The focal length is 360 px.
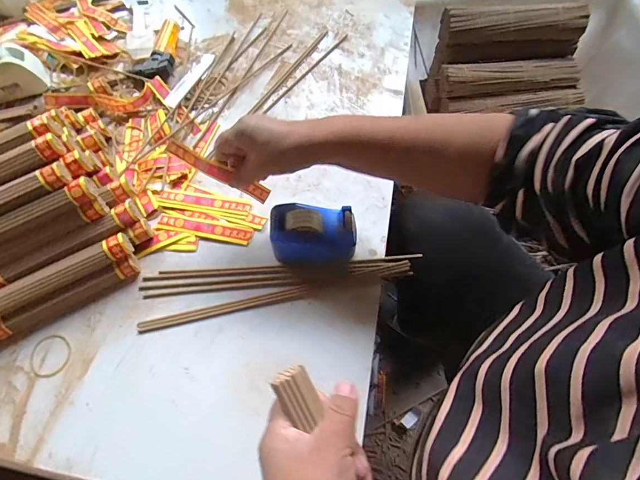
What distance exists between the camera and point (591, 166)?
0.247 m

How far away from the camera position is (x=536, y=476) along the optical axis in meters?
0.193

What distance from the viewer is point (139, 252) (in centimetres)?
44.0

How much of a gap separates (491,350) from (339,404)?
115mm

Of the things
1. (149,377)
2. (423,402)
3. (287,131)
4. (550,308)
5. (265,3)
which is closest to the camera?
(550,308)

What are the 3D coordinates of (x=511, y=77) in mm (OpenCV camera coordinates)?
(425, -362, 804)

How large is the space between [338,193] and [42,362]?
0.392m

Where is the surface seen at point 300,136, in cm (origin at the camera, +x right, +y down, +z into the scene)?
(-1.9, -9.8, 34.0)

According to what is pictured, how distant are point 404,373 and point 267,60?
66.8 cm

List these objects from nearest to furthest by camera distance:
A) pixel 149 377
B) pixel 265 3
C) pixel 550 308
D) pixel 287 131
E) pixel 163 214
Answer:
pixel 550 308 < pixel 287 131 < pixel 149 377 < pixel 163 214 < pixel 265 3

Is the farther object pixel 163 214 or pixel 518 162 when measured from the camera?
pixel 163 214

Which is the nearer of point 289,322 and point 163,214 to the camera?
point 289,322

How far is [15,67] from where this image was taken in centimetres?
51.5

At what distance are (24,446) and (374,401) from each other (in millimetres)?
592

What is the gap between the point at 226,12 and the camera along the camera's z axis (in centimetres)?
62.4

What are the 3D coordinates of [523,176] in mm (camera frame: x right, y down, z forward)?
(166, -52, 296)

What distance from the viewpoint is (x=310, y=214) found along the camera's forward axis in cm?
40.0

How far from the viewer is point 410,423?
0.749m

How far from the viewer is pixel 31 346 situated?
0.399 meters

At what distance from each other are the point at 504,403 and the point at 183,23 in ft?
2.292

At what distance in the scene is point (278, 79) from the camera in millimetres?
556

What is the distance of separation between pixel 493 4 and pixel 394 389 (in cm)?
87.2

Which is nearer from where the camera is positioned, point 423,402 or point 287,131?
point 287,131
